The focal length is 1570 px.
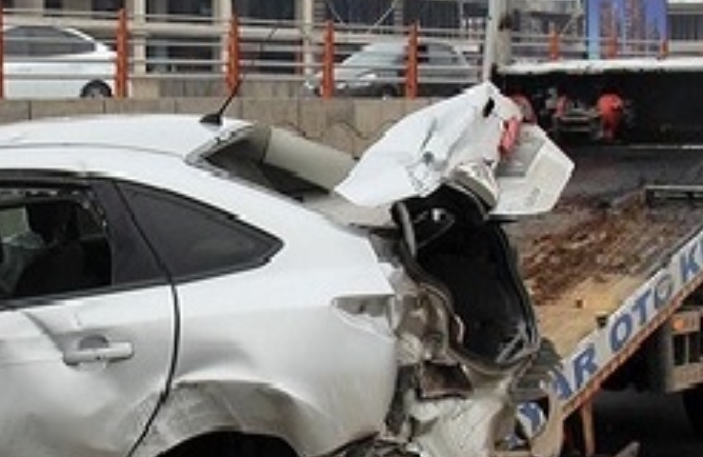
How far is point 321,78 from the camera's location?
23.7 metres

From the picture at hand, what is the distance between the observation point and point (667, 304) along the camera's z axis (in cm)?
742

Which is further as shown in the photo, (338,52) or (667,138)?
(338,52)

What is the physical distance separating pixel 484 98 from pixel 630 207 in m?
3.37

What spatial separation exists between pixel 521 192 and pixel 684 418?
14.9 ft

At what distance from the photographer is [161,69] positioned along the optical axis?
1162 inches

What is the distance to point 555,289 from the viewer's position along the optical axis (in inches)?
292

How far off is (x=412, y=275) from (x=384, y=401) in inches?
19.8

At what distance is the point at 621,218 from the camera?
8.69 meters

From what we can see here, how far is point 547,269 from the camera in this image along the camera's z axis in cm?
780

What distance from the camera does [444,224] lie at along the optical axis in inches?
219

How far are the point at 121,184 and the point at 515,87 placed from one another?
5.60m

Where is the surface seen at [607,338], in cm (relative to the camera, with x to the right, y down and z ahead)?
(105, 46, 670)

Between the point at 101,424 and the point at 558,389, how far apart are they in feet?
6.71

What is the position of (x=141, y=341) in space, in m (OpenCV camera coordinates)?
(-0.62, 0.33, 4.61)

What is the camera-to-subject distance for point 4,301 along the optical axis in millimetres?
4823

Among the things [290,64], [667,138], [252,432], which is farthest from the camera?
[290,64]

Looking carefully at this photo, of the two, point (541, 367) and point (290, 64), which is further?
point (290, 64)

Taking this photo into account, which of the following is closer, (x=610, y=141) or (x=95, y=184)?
(x=95, y=184)

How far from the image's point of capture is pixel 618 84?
1013 centimetres

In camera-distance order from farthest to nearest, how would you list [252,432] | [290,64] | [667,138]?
[290,64]
[667,138]
[252,432]

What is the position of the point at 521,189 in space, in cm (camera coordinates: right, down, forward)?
(59, -13, 559)

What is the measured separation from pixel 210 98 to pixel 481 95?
57.9 ft
